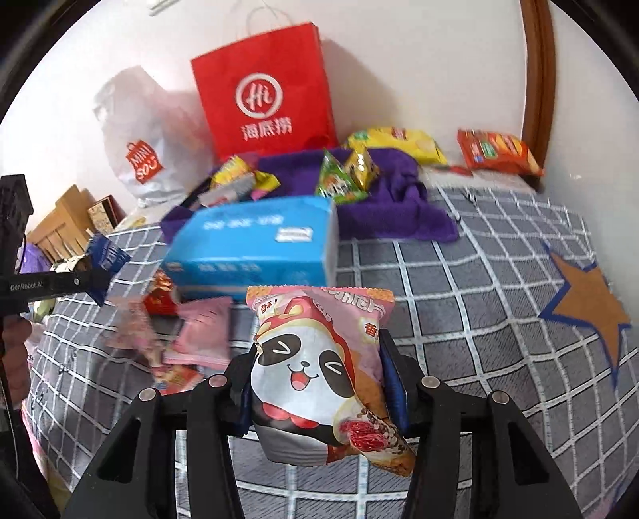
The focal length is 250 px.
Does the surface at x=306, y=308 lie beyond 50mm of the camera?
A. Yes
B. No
A.
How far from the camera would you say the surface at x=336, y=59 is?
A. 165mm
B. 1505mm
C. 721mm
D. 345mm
D.
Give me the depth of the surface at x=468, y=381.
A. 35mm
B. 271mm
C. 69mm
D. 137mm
D.
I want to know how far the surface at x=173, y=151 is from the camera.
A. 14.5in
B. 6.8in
A.
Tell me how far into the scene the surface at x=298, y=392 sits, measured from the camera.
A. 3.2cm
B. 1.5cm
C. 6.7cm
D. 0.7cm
C.
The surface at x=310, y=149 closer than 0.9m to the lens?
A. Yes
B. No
A.
